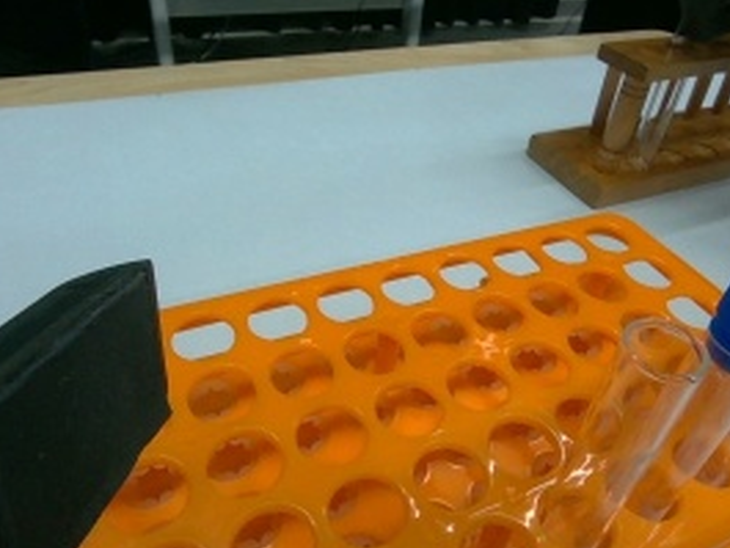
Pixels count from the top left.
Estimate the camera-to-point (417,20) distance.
73.4 inches

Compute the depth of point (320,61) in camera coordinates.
21.0 inches

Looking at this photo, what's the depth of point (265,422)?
6.2 inches

